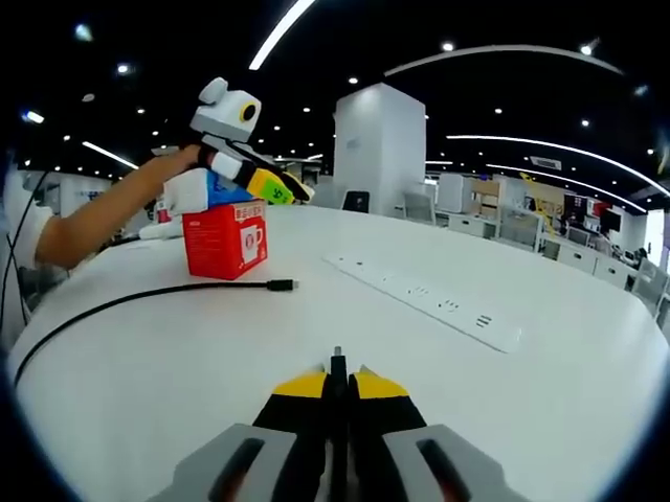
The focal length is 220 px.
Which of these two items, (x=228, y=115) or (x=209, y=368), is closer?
(x=209, y=368)

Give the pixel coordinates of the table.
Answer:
(157, 408)

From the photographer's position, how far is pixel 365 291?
0.798 ft

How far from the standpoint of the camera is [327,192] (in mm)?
1668

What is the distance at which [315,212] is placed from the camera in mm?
1030

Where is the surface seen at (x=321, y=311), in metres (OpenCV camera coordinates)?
(-0.014, 0.044, 0.201)

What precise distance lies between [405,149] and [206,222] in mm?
2945

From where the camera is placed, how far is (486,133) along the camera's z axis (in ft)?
10.429

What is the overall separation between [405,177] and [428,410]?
2958mm

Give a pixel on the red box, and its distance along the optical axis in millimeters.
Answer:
(225, 241), 240 millimeters

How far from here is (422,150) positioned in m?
2.690

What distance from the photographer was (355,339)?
16.2 centimetres

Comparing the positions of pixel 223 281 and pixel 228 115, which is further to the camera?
pixel 223 281

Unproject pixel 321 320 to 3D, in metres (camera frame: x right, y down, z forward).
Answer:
(-0.013, 0.049, 0.186)

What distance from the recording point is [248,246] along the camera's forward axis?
0.284 metres

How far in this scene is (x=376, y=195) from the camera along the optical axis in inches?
100.59

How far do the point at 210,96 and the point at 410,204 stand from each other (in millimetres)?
2371

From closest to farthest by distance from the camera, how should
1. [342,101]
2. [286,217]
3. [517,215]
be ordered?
1. [286,217]
2. [517,215]
3. [342,101]

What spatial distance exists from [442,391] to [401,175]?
2.889 metres

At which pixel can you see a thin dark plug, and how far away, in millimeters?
(337, 361), 116 millimeters
